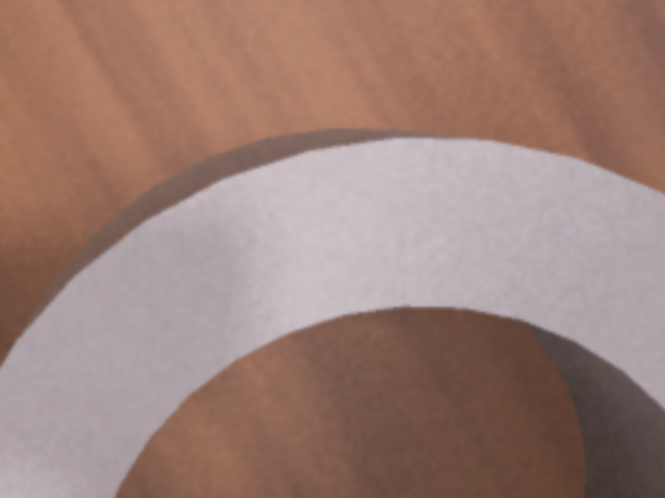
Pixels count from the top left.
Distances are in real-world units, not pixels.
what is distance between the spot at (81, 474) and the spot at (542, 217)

about 0.059 m

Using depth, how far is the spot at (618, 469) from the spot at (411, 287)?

about 0.061 m

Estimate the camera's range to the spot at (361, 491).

about 0.180 m

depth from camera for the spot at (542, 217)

about 0.129 m

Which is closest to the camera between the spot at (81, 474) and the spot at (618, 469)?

the spot at (81, 474)

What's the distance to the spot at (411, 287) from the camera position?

about 0.127 m

